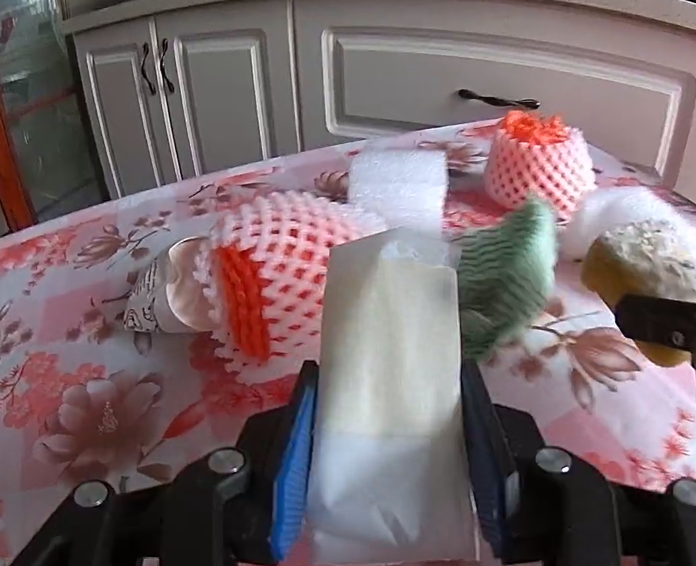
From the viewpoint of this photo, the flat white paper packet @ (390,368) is 4.4in away.
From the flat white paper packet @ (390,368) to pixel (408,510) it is 1.4in.
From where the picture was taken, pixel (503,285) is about 8.7in away.
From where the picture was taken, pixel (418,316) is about 4.7in away.
